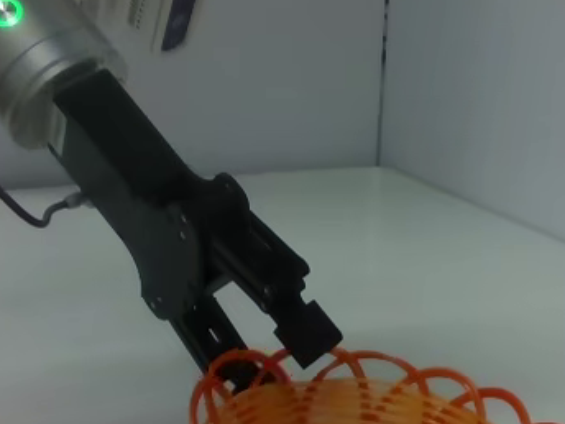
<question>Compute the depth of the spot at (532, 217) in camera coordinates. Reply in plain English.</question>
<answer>The distance from the camera to the spot at (532, 217) is 74 cm.</answer>
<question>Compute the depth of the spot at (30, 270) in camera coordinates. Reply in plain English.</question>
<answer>The distance from the camera to the spot at (30, 270) is 62 cm.</answer>
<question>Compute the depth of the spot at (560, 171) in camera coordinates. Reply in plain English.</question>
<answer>The distance from the camera to the spot at (560, 171) is 71 cm.</answer>
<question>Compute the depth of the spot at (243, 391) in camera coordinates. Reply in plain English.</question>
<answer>The distance from the camera to the spot at (243, 391) is 38 cm.</answer>
